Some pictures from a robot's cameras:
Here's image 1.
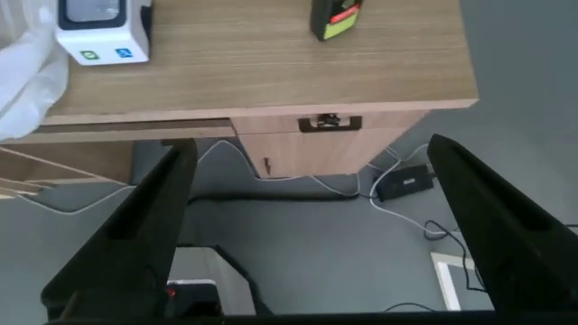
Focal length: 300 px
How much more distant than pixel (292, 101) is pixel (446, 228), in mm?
686 mm behind.
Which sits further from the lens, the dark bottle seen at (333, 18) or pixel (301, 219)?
Pixel (301, 219) lies farther out.
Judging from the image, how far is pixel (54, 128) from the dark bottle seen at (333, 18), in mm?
They're about 481 mm apart.
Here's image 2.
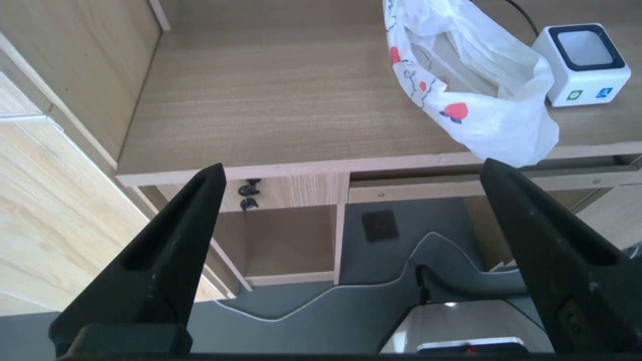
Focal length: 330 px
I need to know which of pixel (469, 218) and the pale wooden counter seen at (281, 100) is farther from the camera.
Pixel (469, 218) is the more distant one.
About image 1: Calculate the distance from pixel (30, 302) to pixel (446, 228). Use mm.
About 1493 mm.
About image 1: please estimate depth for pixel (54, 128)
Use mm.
Pixel (54, 128) sits about 487 mm away.
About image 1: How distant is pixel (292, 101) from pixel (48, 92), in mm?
Straight line: 322 mm.
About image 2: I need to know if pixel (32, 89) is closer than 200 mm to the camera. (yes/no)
No.
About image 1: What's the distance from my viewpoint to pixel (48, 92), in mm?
383 mm or so.
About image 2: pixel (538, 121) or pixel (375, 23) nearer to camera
Pixel (538, 121) is nearer.
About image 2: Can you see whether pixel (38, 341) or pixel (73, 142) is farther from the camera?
My answer is pixel (38, 341).
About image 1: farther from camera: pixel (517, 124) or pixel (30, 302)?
Pixel (517, 124) lies farther out.
